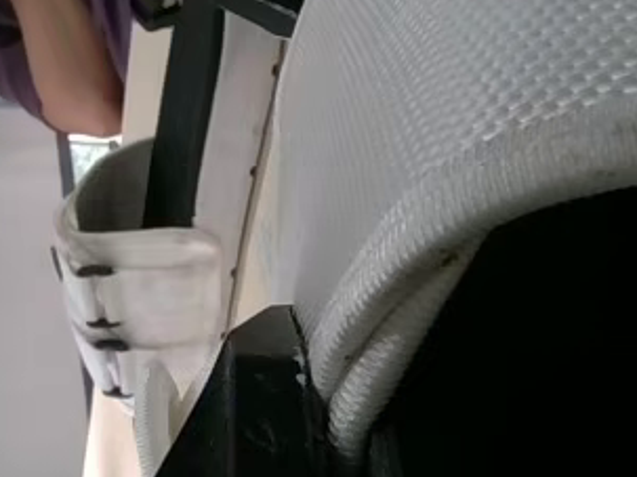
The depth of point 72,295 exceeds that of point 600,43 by 19.8 cm.
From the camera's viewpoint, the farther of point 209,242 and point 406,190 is point 209,242.
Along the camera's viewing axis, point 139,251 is 24.8 cm out.
